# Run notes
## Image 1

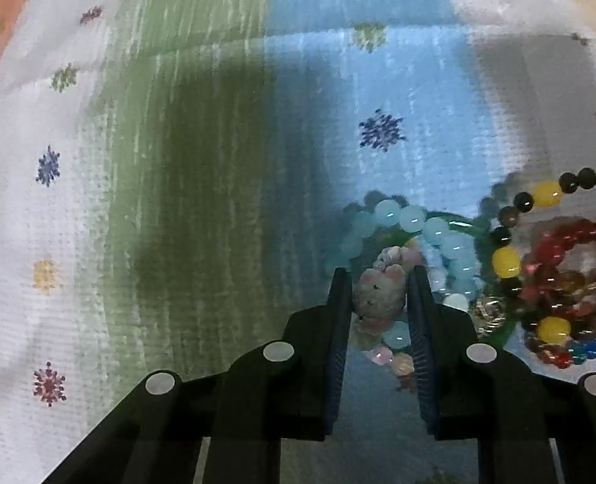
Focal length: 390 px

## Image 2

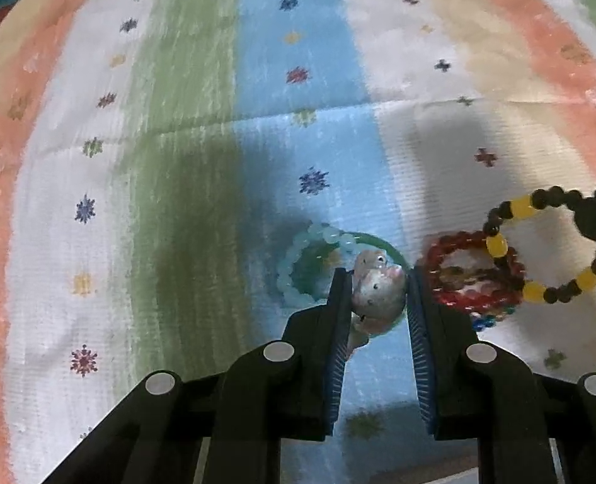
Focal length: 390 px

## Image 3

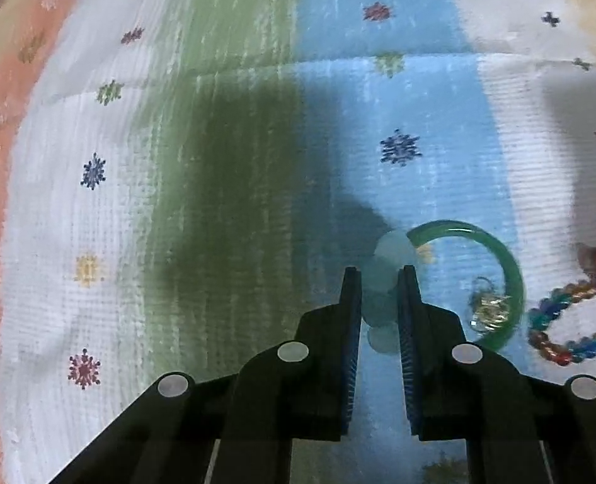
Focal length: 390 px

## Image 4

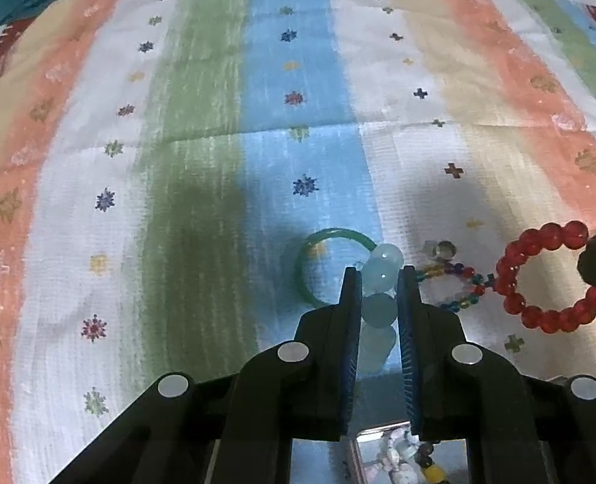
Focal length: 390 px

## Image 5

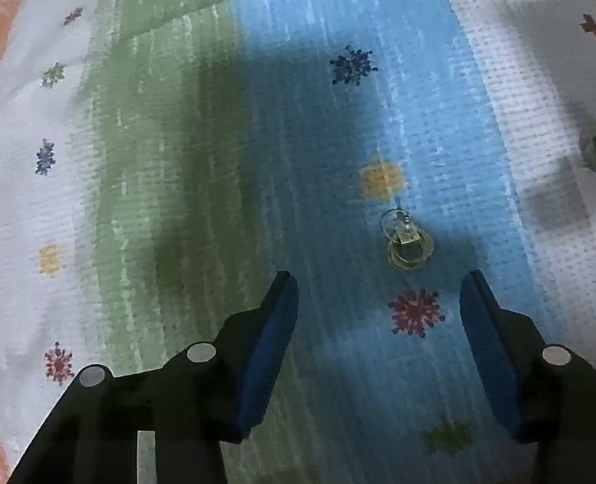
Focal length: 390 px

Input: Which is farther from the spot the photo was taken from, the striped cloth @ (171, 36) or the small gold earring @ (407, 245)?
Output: The striped cloth.
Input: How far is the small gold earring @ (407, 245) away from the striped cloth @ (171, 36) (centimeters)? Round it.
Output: 17 cm.
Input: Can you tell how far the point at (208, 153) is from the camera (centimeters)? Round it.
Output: 18 cm.
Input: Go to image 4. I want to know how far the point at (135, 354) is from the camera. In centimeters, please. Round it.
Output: 27 cm.
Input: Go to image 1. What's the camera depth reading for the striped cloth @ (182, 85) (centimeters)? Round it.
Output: 19 cm.
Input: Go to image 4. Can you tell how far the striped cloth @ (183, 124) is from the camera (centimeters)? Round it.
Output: 37 cm.
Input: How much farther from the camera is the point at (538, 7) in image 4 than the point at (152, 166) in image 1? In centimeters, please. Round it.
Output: 34 cm.
